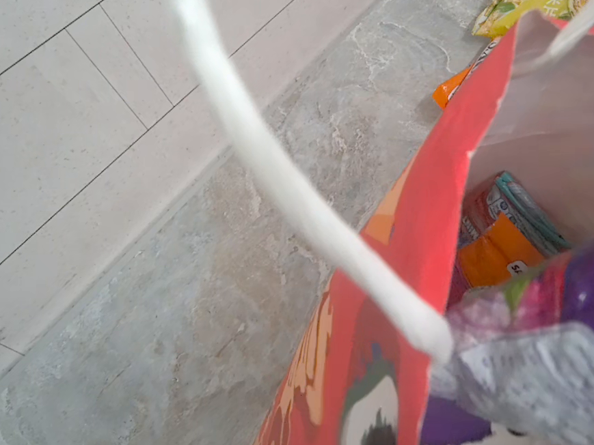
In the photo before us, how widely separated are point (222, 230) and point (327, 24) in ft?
1.078

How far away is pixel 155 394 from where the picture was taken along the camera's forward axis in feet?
1.439

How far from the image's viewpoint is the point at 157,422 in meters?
0.423

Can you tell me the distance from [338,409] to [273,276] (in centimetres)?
33.3

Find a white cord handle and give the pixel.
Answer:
(207,37)

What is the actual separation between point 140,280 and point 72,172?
127mm

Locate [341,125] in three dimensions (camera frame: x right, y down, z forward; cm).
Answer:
(5.5, -10.7, 53.5)

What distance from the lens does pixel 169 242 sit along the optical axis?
1.743 feet

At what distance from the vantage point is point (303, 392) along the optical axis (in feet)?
0.557

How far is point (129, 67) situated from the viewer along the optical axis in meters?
0.514

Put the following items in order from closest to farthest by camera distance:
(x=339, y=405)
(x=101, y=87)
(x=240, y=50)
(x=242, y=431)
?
(x=339, y=405) → (x=242, y=431) → (x=101, y=87) → (x=240, y=50)

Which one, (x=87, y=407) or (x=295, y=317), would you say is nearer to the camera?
(x=295, y=317)

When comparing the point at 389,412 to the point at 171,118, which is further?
the point at 171,118

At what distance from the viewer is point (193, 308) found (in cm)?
47.2

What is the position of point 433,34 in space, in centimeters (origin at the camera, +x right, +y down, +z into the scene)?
(18.0, -23.3, 56.7)

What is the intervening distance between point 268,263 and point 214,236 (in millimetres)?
77

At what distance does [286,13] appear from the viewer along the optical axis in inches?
23.69

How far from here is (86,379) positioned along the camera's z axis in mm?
475
